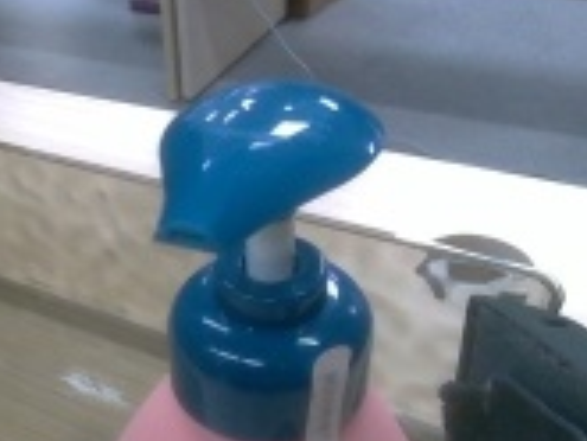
<question>Pixel (133, 19) closer than 100 centimetres to the lens?</question>
<answer>no</answer>
<question>From where the camera stands, is pixel (240, 193) or pixel (585, 12) closer? Answer in a sentence.</question>
<answer>The nearer one is pixel (240, 193).</answer>
<question>Would pixel (563, 414) be more than 20 centimetres from the camera in this shot?</question>
<answer>no</answer>
<question>Which of pixel (492, 371) or pixel (37, 23) is the shorter distance from the camera? Tell me briefly.</question>
<answer>Pixel (492, 371).</answer>
<question>I want to know how far pixel (69, 186) is from the camera. No need to be exact. Answer in a sentence.</question>
<answer>It's 31 centimetres away.</answer>
<question>What's the as-the-crow-flies distance from pixel (133, 19) to pixel (585, 12)? No need to be exact. Answer in a sentence.</question>
<answer>The distance is about 125 centimetres.</answer>
<question>How far is pixel (37, 23) to pixel (69, 186)? No need to be exact. Tell me briefly.</question>
<answer>Straight line: 226 centimetres.</answer>
